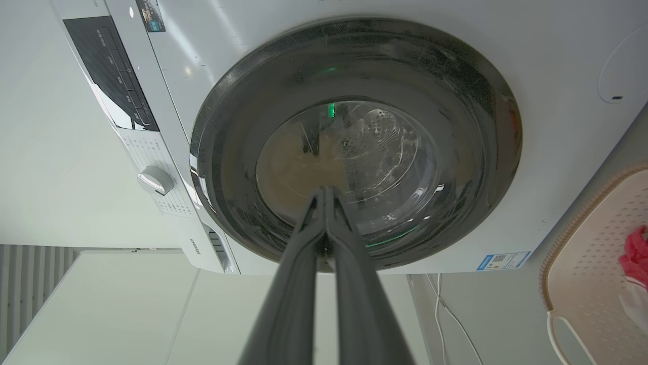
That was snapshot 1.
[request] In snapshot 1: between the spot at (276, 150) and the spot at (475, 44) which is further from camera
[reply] The spot at (276, 150)
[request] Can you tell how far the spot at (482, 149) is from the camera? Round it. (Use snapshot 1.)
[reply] Around 0.35 m
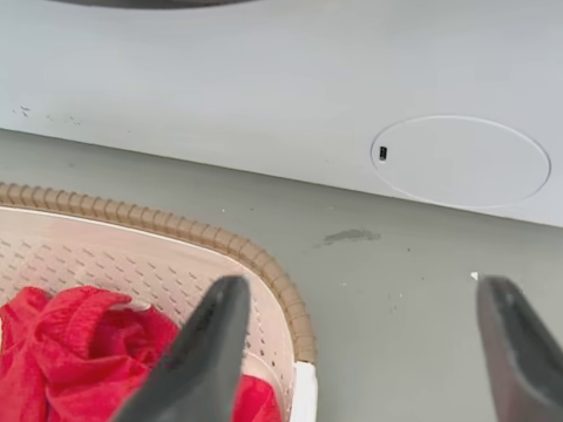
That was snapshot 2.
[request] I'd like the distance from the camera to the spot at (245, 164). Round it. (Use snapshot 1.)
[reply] Around 0.38 m
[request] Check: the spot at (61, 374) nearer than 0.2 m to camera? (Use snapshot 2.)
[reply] No
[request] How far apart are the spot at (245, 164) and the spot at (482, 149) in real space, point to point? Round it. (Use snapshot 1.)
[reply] Around 0.35 m
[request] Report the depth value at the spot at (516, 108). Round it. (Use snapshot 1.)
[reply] Around 0.34 m
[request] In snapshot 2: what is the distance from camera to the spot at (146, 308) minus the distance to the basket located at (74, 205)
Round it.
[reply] Around 0.07 m
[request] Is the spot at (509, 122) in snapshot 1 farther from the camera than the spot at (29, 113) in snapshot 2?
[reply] No
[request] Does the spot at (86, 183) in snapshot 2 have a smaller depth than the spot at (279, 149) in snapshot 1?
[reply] No
